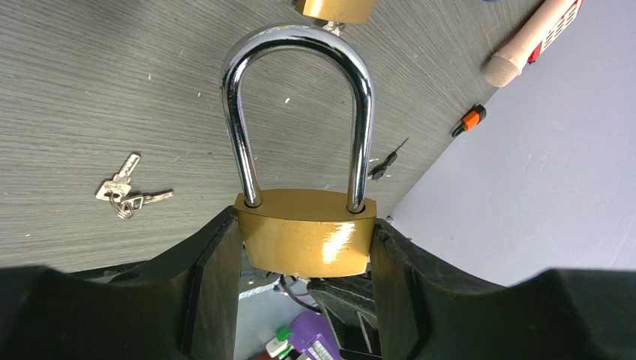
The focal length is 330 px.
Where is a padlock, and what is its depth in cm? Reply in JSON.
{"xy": [305, 226], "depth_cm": 12.2}
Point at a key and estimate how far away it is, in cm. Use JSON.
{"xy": [115, 187], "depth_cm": 22.1}
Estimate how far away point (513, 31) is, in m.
0.490
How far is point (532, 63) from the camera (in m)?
0.648
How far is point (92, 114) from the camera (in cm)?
18.1
